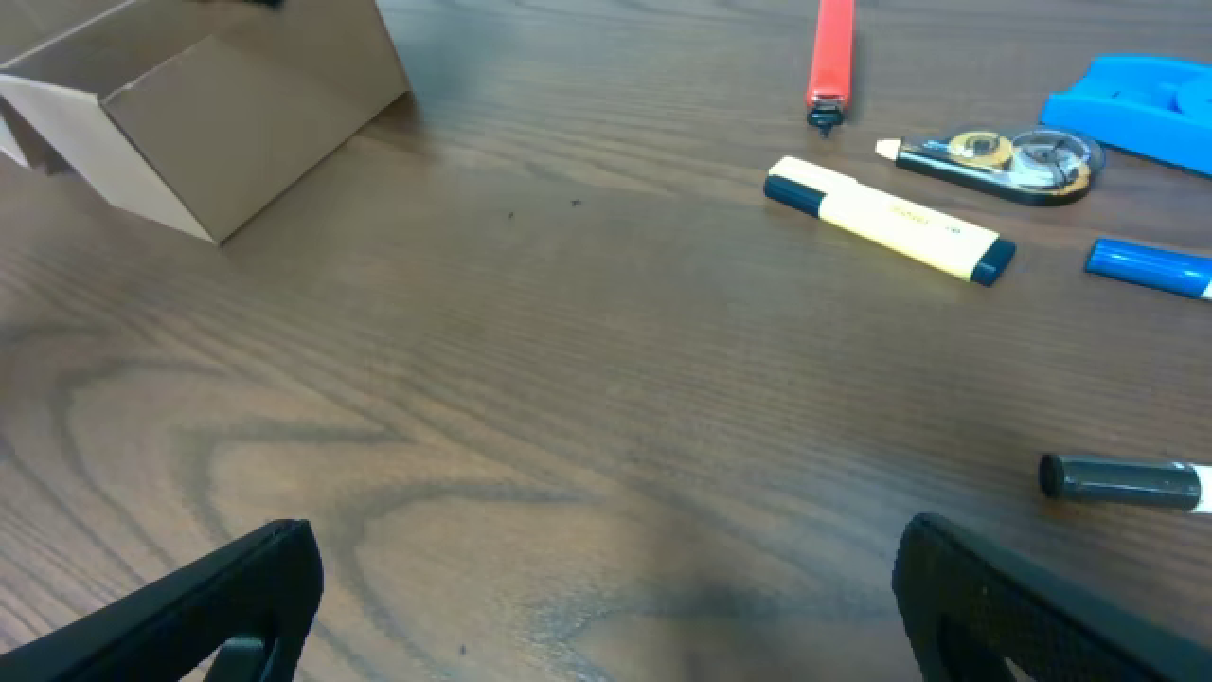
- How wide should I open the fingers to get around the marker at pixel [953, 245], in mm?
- 23 millimetres, roughly.
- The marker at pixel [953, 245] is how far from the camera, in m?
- Maybe 0.265 metres.
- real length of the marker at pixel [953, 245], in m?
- Probably 0.116 metres.
